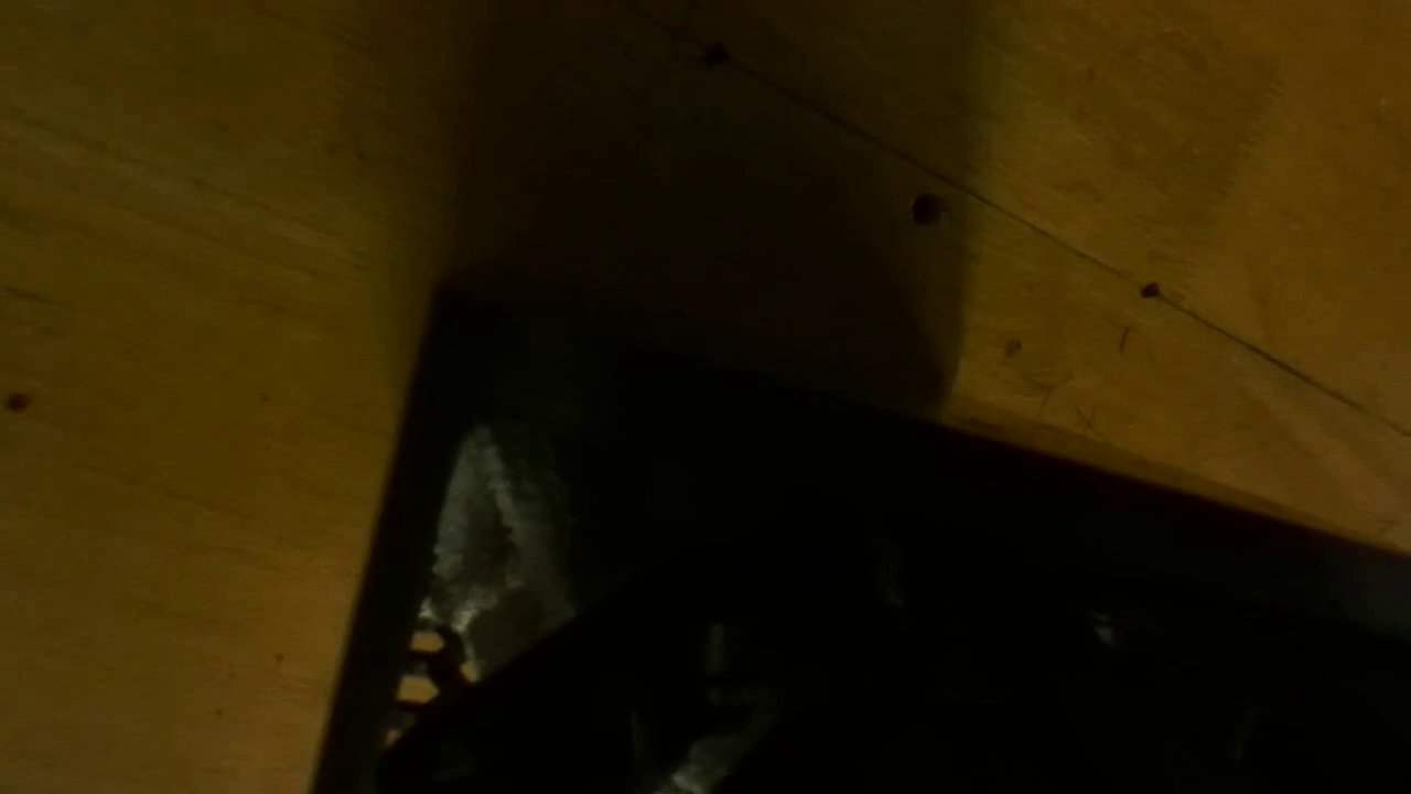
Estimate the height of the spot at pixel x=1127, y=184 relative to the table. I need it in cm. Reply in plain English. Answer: It's 0.0 centimeters up.
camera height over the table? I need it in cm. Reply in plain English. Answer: It's 20.7 centimeters up.
